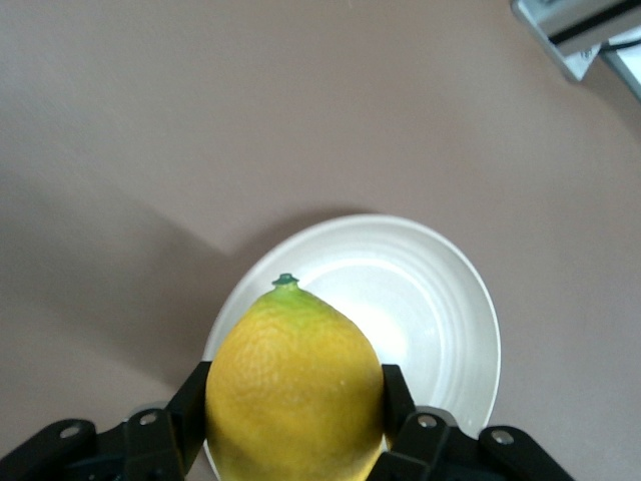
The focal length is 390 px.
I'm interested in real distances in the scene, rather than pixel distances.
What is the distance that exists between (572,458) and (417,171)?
290 mm

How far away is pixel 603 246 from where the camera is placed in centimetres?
33.3

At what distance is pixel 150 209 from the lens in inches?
8.30

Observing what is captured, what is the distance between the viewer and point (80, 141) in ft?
0.65

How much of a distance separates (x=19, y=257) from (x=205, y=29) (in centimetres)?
15.4

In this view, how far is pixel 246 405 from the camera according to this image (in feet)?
0.39

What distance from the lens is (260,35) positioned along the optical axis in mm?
225

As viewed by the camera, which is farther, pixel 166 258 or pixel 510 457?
pixel 166 258

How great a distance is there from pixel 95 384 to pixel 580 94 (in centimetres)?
40.0

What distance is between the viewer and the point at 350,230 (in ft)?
0.75

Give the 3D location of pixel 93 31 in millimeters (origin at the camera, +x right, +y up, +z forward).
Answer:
(-118, 109, 197)

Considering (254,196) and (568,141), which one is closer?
(254,196)

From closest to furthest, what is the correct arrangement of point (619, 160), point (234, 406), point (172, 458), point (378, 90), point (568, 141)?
point (172, 458), point (234, 406), point (378, 90), point (568, 141), point (619, 160)

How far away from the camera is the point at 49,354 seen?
0.20 metres

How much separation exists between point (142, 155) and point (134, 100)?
29mm

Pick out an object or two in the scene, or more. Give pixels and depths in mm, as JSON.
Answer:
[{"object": "cream plate", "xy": [431, 321], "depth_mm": 267}, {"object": "lemon", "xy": [296, 391], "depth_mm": 117}]

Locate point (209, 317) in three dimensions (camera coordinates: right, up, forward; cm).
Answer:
(-6.6, -4.2, 22.5)

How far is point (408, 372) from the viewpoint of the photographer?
26.5cm
